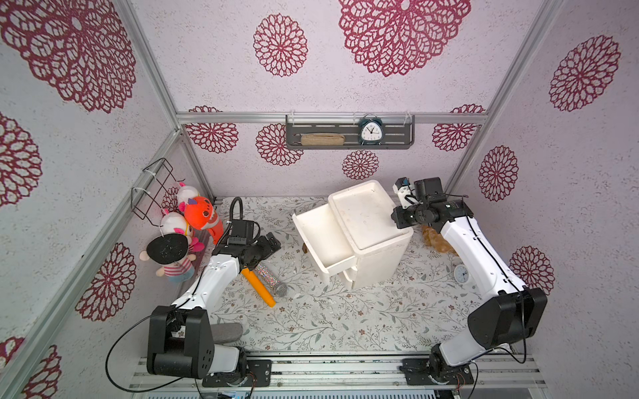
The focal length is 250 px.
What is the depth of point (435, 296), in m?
0.92
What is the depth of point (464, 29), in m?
0.75
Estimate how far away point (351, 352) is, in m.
0.81
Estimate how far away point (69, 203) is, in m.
0.56
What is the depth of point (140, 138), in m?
0.79
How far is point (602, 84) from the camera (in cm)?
59.2
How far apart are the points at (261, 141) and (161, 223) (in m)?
0.50
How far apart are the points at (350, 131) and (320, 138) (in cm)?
12.0
